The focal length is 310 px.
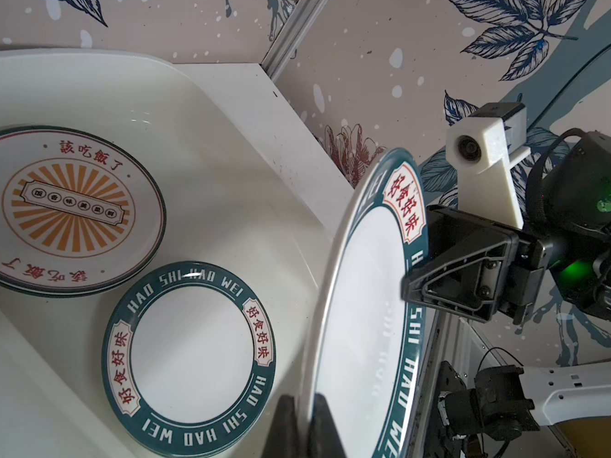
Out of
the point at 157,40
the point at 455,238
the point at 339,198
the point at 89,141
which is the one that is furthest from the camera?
the point at 339,198

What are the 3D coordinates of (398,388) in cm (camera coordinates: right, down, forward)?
(6.0, 9.7, 20.1)

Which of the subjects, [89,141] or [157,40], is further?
[157,40]

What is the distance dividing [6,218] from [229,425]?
0.913 ft

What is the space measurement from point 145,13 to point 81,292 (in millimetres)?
414

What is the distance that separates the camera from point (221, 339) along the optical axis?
35.7 cm

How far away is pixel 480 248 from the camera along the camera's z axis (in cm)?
21.2

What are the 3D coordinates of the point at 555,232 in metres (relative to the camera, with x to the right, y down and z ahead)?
(0.208, 0.003, 0.261)

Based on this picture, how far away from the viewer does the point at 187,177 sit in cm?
44.9

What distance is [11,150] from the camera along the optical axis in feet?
0.982

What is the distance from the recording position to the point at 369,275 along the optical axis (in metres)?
0.161

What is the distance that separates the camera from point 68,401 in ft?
0.624

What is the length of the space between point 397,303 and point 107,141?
1.190 ft

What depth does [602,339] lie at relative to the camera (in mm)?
672

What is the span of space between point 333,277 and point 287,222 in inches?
14.37

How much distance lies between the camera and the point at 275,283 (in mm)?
458

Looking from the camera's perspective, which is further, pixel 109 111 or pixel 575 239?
pixel 109 111

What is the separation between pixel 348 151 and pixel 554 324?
0.608m

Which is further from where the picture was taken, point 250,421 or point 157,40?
point 157,40

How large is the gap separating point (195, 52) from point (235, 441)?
0.622 metres

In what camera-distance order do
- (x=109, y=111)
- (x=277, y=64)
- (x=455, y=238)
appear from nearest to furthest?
(x=455, y=238), (x=109, y=111), (x=277, y=64)

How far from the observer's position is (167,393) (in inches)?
11.51

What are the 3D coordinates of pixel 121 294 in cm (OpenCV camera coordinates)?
(-18.9, 6.3, 31.2)
